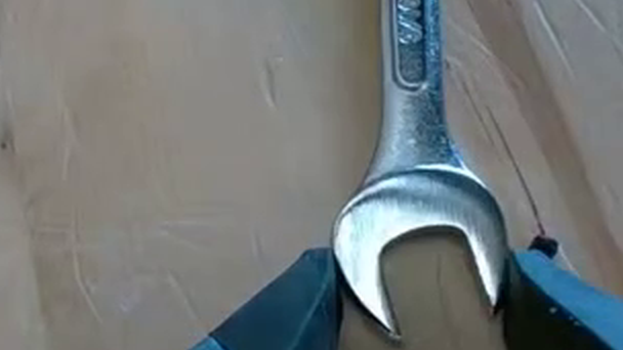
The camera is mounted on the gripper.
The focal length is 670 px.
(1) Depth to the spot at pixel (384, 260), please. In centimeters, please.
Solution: 10.2
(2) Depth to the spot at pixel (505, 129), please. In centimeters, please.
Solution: 10.8
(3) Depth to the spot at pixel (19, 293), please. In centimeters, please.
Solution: 10.0
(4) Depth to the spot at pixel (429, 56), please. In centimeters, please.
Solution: 11.1
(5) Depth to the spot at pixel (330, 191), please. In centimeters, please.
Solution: 10.6
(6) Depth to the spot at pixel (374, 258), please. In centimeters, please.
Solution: 10.1
